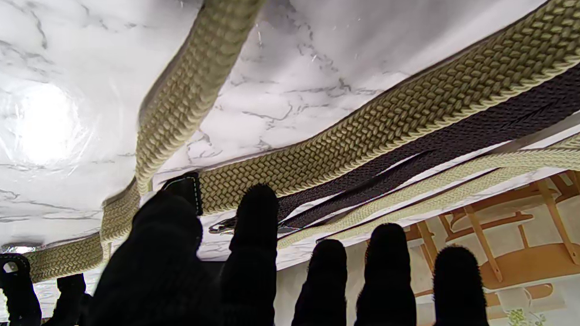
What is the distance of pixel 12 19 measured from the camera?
0.389 feet

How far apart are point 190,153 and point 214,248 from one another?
0.922ft

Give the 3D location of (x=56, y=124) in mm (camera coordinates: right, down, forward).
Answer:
(-118, -19, 170)

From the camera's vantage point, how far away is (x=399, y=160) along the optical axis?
270mm

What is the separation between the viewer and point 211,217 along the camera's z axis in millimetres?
327

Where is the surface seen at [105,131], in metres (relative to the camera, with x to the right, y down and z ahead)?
(-0.099, -0.017, 0.180)

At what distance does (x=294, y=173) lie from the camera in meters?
0.213

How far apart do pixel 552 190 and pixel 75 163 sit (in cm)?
69.1

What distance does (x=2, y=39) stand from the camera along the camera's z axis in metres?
0.125

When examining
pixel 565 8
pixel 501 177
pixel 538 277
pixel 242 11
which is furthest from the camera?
pixel 538 277

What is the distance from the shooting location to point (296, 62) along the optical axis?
0.157 m

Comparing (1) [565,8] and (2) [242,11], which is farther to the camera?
(1) [565,8]

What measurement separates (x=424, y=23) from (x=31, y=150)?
215 mm

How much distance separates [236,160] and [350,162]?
0.076 m

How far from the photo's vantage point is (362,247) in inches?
29.01

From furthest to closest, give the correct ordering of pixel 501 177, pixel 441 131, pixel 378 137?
1. pixel 501 177
2. pixel 441 131
3. pixel 378 137

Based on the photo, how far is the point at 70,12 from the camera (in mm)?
120

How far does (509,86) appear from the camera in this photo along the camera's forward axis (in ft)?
0.496

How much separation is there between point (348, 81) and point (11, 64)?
0.146 meters

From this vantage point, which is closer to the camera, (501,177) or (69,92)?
(69,92)

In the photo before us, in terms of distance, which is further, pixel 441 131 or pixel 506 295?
pixel 506 295

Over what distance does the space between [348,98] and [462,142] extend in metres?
0.122

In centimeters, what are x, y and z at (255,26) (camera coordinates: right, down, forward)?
(-1.4, -5.4, 13.6)
